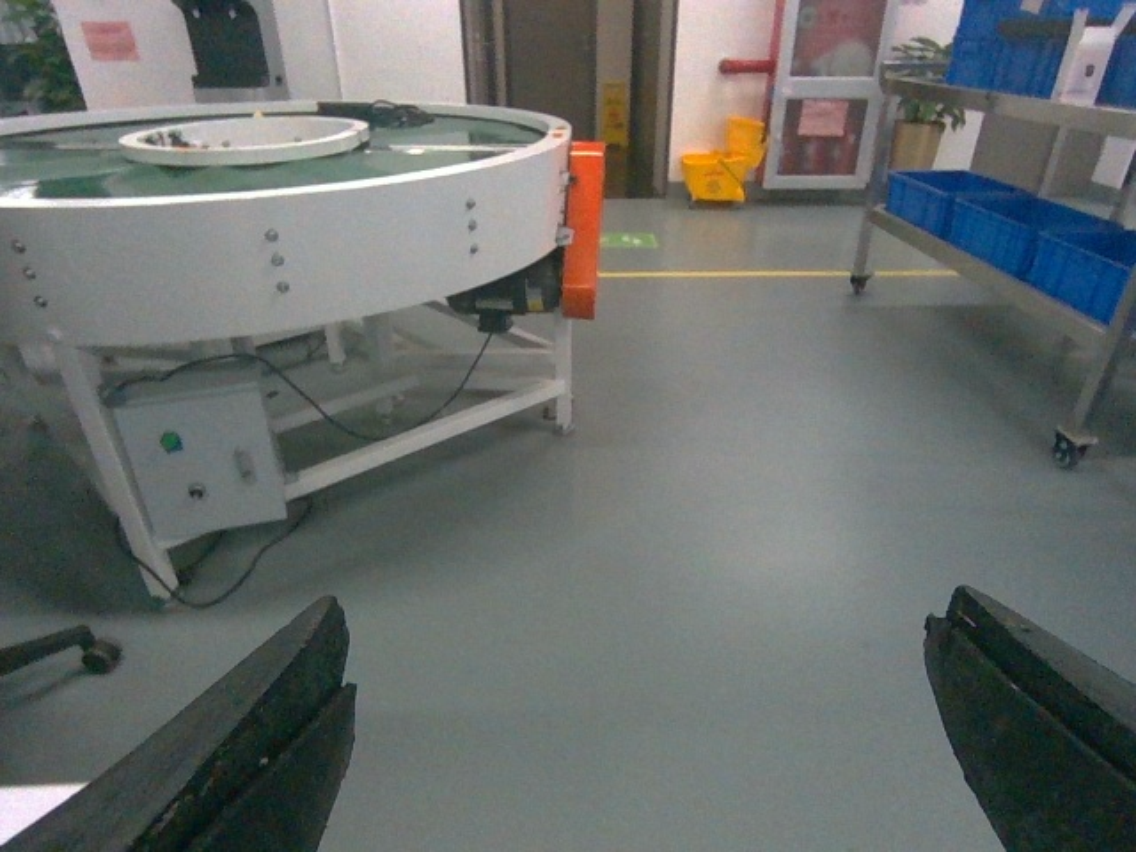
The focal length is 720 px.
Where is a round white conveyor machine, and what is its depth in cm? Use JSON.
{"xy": [286, 213], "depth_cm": 121.0}
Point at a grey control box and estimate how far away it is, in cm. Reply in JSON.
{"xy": [197, 462], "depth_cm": 141.1}
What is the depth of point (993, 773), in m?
0.096
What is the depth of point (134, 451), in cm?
134.9
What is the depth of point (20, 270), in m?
1.140
